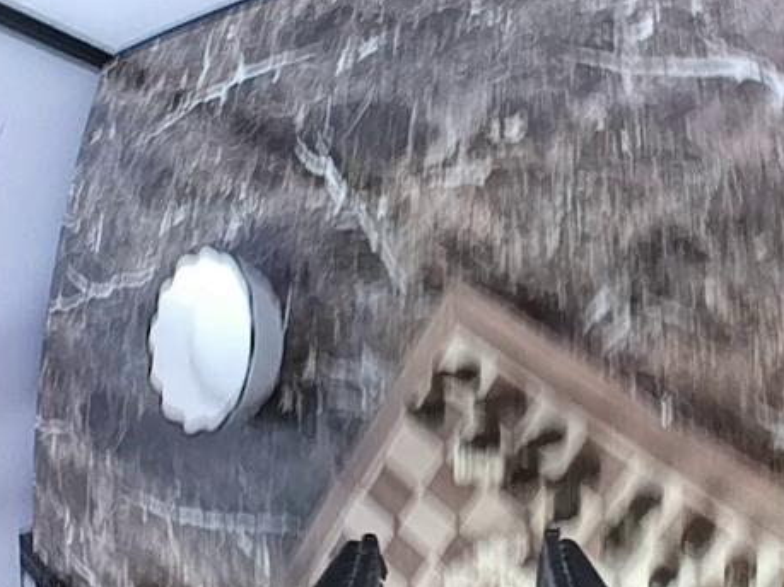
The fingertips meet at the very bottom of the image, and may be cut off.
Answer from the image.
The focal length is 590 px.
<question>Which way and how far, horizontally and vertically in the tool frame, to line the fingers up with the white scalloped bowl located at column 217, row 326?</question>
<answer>Left: 0.201 metres and down: 0.154 metres.</answer>
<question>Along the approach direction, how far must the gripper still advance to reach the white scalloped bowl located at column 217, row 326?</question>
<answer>0.331 metres.</answer>
